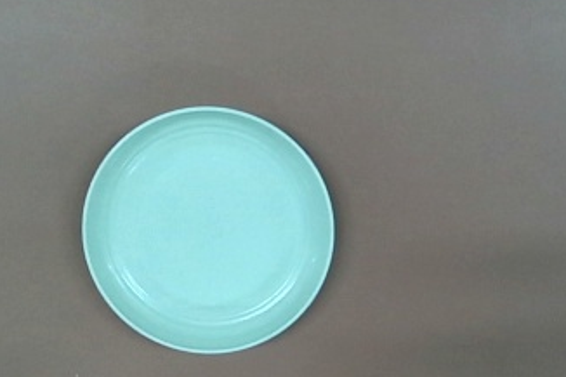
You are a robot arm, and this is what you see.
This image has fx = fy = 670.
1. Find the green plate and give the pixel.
(209, 230)
